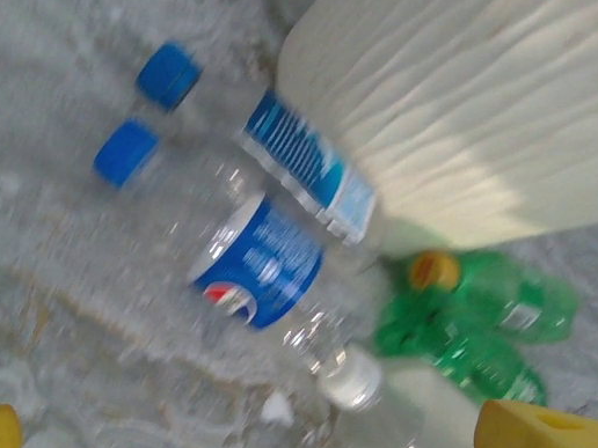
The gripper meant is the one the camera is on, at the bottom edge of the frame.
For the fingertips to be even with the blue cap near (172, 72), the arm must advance 7 in.
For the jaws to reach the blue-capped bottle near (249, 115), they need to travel 0 in right, 2 in up and 6 in forward.
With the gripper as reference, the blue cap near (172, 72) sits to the left.
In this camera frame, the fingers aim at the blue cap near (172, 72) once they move up.
